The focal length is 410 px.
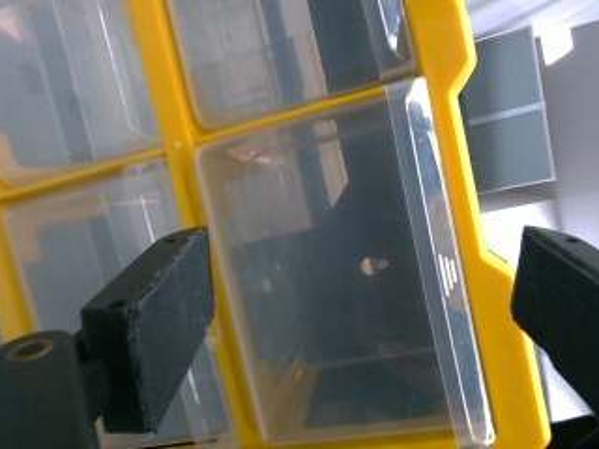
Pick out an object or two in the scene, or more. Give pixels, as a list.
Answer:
- clear drawer (345, 272)

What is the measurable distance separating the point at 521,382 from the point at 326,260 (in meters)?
0.075

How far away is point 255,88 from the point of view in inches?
5.70

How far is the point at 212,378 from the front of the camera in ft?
0.511

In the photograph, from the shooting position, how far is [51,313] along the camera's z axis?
7.08 inches

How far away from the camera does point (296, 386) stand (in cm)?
14.9

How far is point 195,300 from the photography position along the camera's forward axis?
0.305 feet

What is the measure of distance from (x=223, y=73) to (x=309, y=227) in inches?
2.49

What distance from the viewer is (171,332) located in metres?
0.082

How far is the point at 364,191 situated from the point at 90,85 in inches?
4.55

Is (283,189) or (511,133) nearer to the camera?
(283,189)

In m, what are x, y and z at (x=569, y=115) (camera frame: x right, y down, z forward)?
(1.602, -0.650, 2.287)

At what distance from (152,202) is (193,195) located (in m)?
0.018

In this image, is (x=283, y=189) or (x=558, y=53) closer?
(x=283, y=189)

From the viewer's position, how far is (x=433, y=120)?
123mm

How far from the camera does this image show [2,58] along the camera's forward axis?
17.5 centimetres

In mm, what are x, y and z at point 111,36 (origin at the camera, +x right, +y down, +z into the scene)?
(-70, -71, 157)

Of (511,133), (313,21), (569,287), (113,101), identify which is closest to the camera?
(569,287)
